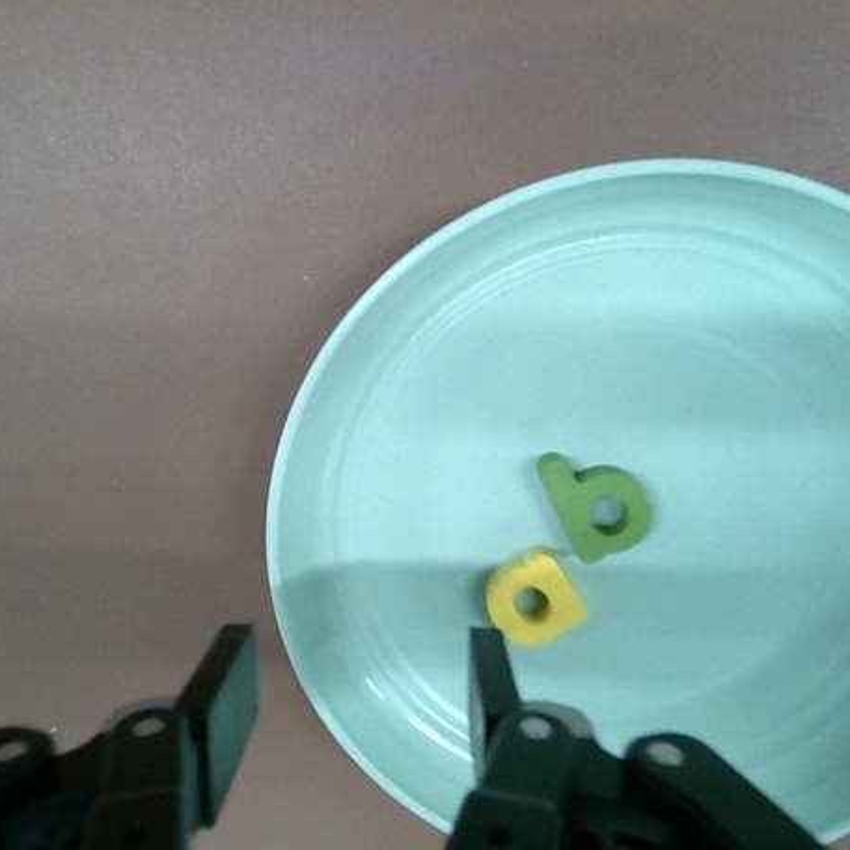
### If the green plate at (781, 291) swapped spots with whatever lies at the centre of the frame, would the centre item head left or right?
right

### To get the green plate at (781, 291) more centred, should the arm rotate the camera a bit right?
yes

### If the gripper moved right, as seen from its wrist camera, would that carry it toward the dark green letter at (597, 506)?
yes

